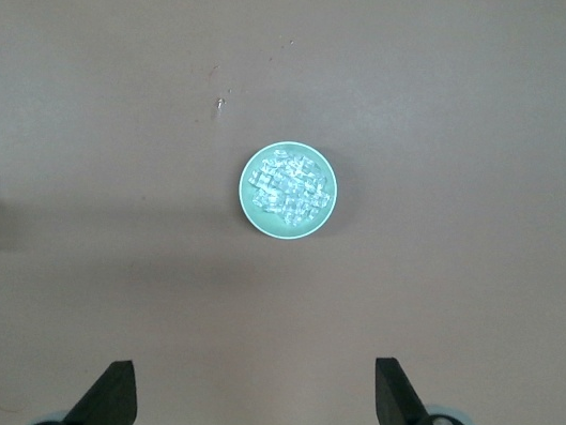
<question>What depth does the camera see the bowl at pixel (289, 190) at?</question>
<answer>Approx. 0.601 meters.</answer>
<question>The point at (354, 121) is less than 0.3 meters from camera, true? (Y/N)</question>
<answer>N.</answer>
